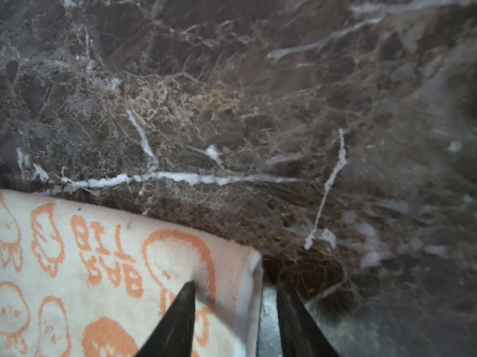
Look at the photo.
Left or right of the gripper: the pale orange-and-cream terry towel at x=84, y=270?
left
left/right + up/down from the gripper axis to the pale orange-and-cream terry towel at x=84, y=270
left: 10.5 cm and down: 3.1 cm
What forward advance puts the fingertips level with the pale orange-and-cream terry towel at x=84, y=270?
3.8 cm
